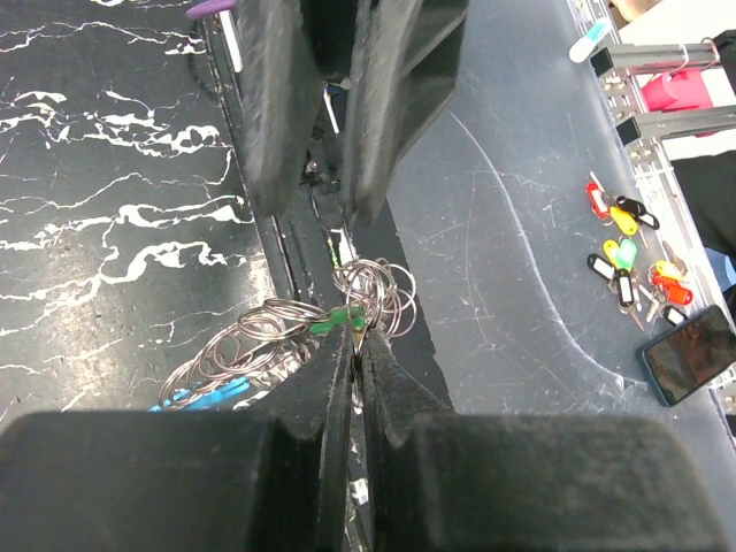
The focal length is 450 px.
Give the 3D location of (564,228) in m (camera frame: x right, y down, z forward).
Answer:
(0.251, -0.063, 0.551)

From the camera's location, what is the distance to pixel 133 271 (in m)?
0.368

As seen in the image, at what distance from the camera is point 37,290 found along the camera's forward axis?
341 mm

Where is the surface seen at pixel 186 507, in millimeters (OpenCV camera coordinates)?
(-11, 15, 30)

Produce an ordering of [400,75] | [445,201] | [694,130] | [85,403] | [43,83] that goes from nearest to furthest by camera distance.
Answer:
[400,75] → [85,403] → [43,83] → [445,201] → [694,130]

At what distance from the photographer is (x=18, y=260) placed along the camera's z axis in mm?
340

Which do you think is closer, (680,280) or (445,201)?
(445,201)

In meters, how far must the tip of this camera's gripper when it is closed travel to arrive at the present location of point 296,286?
0.271

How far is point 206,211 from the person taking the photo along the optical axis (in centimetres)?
40.0

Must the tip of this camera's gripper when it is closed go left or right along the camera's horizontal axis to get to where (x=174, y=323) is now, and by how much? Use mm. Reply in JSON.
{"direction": "left", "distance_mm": 151}

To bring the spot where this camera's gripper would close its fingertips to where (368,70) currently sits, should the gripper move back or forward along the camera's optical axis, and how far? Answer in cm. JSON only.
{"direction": "back", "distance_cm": 4.9}

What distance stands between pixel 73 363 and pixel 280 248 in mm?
188

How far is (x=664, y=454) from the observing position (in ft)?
0.104

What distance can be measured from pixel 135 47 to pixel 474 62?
38.3 centimetres

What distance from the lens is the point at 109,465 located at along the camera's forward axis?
31 mm

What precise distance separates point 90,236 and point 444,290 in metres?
0.328

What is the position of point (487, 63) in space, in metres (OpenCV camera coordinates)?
(0.161, -0.272, 0.566)

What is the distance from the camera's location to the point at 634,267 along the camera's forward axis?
57.8cm

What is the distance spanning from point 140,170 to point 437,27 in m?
0.333

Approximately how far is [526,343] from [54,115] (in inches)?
19.66

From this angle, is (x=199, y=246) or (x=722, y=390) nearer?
(x=199, y=246)

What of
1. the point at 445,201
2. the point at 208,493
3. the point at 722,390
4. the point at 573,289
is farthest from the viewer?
the point at 722,390

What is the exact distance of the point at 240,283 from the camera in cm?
39.6

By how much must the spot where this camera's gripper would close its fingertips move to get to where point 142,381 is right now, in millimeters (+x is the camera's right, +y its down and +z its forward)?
(-169, 61, 203)

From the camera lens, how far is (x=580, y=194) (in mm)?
575

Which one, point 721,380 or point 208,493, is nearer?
point 208,493

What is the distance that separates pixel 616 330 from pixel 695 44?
1.672 ft
